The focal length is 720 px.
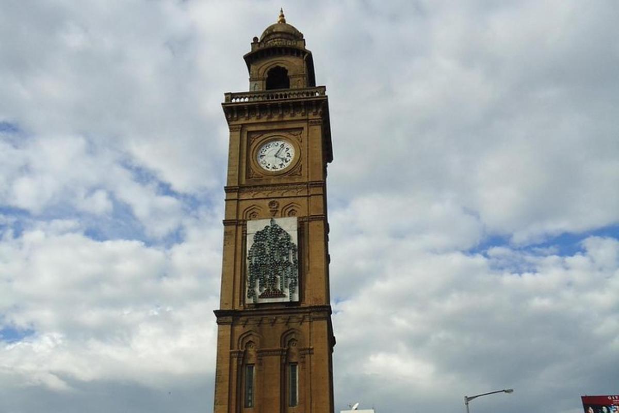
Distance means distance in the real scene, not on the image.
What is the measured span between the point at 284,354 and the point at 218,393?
13.0ft

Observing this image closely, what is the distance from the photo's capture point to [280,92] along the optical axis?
1828 inches

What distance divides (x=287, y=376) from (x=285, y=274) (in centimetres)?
559

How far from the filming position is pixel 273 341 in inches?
1521

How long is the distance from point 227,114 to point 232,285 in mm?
12080

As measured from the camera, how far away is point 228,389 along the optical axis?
37.4 meters

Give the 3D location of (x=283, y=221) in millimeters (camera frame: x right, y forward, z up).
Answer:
(-1513, 41781, -884)

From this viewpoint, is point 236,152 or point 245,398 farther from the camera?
point 236,152

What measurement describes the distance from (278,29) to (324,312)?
22.6 metres

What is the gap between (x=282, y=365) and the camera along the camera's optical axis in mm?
38062

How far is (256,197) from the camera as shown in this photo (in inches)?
1702

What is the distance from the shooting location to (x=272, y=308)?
129 ft

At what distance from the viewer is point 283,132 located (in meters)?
45.7

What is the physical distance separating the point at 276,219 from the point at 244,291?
467 cm

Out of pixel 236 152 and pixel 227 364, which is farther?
pixel 236 152

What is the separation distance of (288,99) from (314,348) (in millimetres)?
16346

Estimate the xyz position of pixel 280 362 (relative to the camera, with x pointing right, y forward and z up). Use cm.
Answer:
(-151, 3806, -825)

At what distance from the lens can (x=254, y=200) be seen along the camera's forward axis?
43.1 m

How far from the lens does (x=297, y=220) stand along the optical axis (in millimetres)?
41906

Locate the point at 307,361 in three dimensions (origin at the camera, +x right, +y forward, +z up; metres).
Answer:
(-0.10, 37.94, -8.15)
